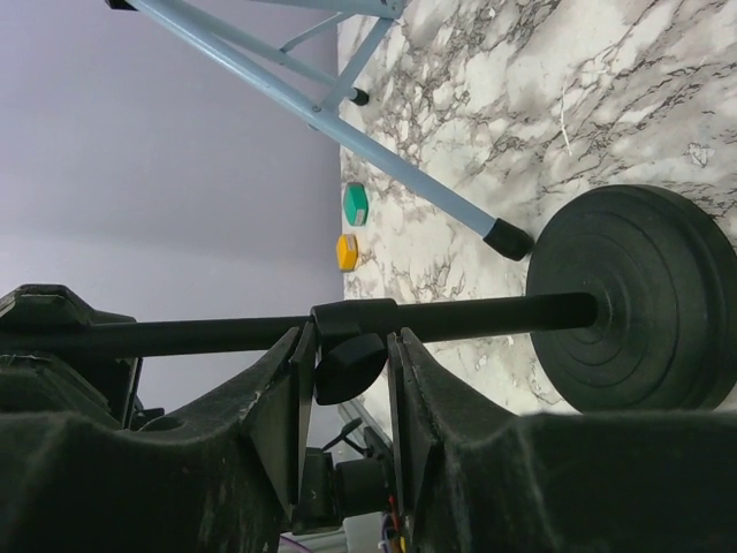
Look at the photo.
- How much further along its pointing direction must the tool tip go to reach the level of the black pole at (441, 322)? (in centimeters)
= 1.9
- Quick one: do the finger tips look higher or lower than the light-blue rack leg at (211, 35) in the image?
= lower
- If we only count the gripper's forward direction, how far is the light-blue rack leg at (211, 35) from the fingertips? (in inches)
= 8.7
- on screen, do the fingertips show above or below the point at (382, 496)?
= above
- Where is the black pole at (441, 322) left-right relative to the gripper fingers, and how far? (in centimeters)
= 3.3 to the right
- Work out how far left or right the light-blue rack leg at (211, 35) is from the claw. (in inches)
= 3.8 to the left
